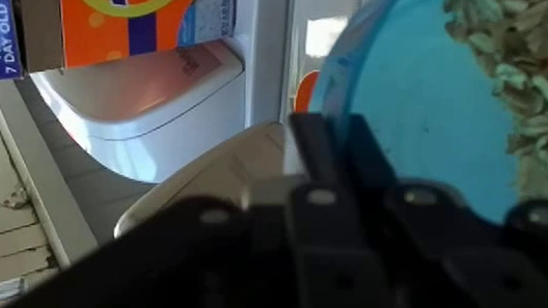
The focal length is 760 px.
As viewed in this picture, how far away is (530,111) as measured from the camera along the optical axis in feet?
0.622

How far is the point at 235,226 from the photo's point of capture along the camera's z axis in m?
0.120

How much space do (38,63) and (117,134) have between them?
134 millimetres

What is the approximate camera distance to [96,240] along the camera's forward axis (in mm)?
1040

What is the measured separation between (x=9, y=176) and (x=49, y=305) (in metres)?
1.102

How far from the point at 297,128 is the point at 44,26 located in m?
0.557

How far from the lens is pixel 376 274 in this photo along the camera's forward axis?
0.338ft

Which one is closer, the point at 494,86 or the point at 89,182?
the point at 494,86

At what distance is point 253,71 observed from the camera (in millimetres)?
755

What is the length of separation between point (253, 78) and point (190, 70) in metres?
0.069

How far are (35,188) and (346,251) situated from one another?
1041 mm

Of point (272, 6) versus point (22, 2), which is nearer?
point (22, 2)

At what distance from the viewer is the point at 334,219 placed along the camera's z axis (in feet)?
0.408

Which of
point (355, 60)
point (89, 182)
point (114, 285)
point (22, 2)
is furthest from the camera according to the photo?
point (89, 182)

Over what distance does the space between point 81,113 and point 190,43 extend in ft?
0.484

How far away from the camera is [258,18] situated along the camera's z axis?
72.4 centimetres

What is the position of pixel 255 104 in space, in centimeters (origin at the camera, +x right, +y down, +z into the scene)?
(-1.9, -5.1, 77.4)

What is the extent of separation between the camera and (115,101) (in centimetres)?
79.2

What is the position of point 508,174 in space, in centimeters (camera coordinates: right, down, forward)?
(5.6, 0.5, 19.5)

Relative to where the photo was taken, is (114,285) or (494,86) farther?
(494,86)

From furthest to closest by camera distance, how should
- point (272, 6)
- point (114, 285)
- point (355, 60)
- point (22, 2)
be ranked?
point (272, 6) > point (22, 2) > point (355, 60) > point (114, 285)

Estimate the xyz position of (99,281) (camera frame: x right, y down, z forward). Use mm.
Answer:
(-24, 17, 104)

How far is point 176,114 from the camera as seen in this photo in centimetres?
77.0
